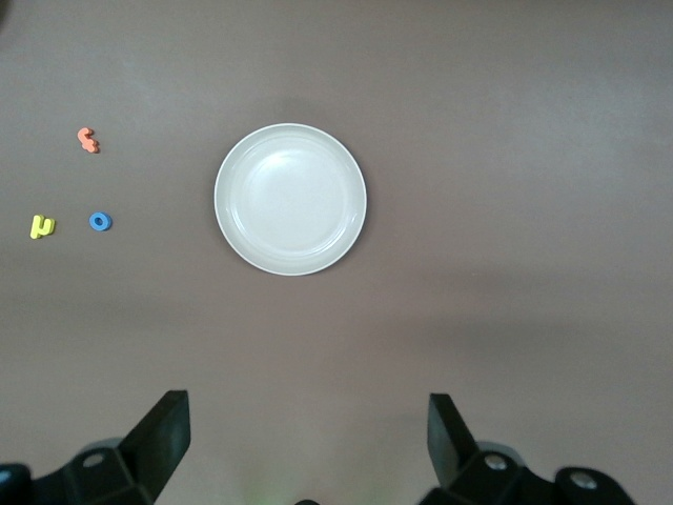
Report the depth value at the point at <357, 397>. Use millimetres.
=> 615 millimetres or so.
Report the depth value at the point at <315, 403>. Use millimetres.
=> 617 millimetres or so.
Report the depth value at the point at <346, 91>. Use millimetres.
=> 527 millimetres or so.
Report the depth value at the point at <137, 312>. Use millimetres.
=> 587 millimetres or so.
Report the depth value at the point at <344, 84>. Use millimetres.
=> 525 millimetres or so.
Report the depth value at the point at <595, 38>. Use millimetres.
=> 517 millimetres or so.
